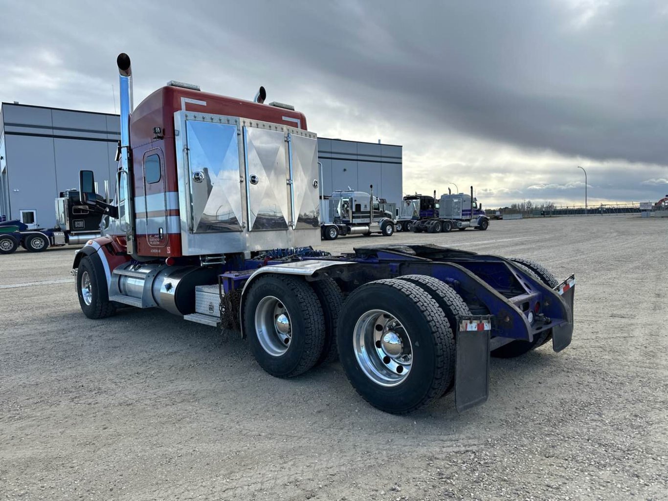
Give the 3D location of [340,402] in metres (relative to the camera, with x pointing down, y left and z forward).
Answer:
(1.30, -0.06, 4.00)

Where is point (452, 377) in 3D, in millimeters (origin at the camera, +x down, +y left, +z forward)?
(932, -865, 3426)

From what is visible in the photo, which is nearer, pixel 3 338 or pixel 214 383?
pixel 214 383

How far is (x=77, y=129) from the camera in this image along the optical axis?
35.5 metres

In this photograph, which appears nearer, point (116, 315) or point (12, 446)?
point (12, 446)

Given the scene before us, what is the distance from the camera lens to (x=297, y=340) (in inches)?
172

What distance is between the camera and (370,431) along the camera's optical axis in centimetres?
345

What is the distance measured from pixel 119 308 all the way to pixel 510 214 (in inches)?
2767

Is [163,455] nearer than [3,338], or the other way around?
[163,455]

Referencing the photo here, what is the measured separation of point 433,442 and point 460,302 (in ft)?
3.39

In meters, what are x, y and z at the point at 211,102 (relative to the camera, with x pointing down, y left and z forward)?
(-1.87, 1.54, 5.89)

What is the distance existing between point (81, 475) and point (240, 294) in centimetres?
257

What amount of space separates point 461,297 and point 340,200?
2788 centimetres

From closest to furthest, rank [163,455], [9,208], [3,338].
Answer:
[163,455] → [3,338] → [9,208]

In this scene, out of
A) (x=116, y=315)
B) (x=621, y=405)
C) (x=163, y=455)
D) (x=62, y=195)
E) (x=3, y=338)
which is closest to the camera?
(x=163, y=455)

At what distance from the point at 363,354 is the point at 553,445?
1.52 meters

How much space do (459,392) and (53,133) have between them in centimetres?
3940

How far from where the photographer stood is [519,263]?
5121 mm

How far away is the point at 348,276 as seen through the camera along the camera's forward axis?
4660 mm

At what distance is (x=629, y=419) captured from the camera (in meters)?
3.55

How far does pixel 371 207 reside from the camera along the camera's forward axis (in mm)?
32656

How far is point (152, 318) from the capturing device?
24.8 ft

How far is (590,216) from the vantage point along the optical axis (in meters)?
67.8
